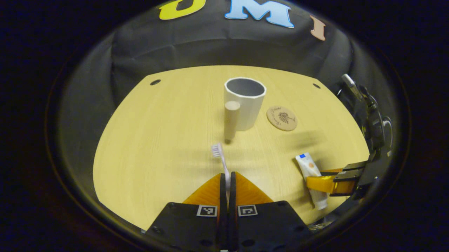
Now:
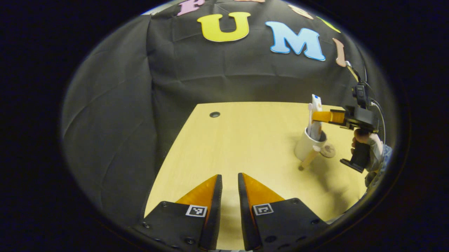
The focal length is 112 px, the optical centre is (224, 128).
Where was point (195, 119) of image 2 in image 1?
[136, 89]
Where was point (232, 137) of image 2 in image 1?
[160, 102]
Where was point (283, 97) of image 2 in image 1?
[239, 61]
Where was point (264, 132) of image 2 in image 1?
[197, 95]
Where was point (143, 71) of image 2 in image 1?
[106, 56]
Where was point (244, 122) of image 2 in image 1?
[180, 87]
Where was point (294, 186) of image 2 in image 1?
[214, 165]
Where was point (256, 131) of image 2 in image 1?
[188, 94]
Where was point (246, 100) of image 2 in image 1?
[195, 67]
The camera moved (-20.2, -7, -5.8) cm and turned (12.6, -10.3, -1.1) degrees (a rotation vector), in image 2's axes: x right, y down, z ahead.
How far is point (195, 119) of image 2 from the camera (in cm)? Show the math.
Same point in image 1: (136, 89)
Lens distortion: too large to triangulate
Depth by eye: about 62.2 cm
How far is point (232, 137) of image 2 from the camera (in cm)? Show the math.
Same point in image 1: (160, 102)
Lens distortion: too large to triangulate
Depth by eye: about 47.4 cm
